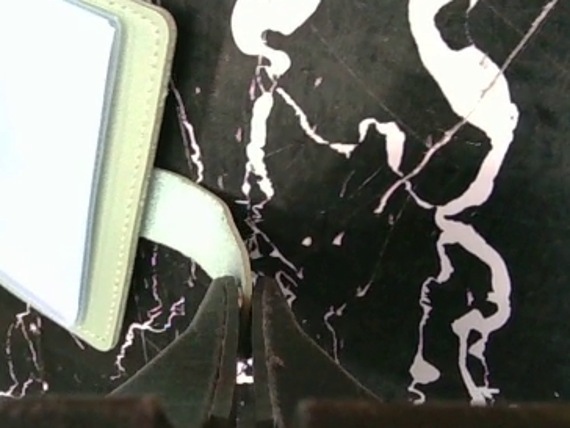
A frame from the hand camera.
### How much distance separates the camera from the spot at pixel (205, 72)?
Approximately 147mm

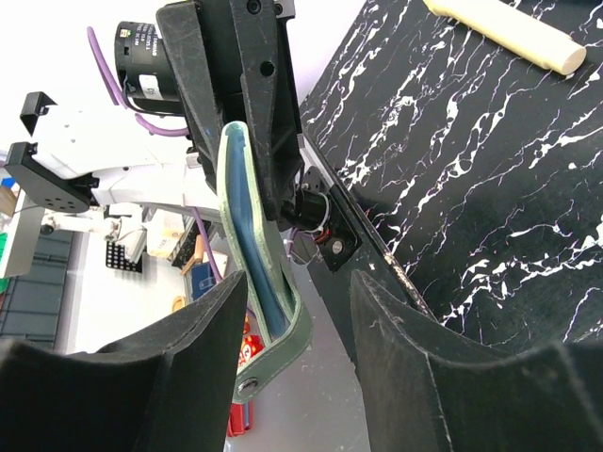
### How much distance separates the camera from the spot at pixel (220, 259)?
Approximately 870mm

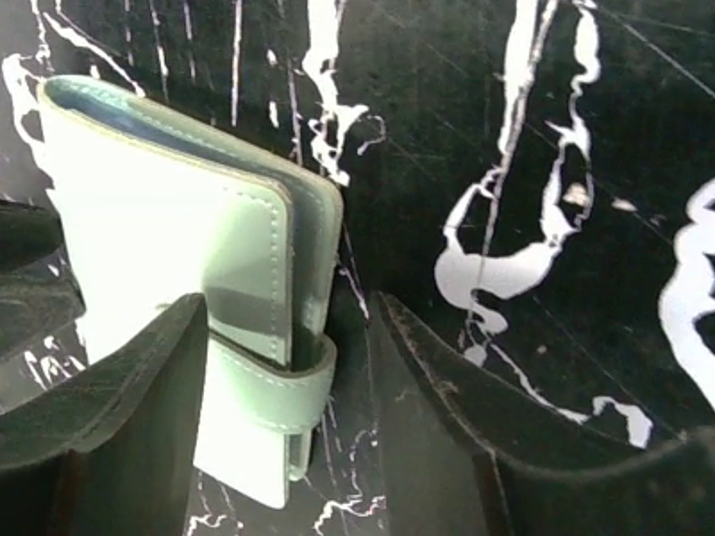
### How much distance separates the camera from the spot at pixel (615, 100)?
Approximately 104mm

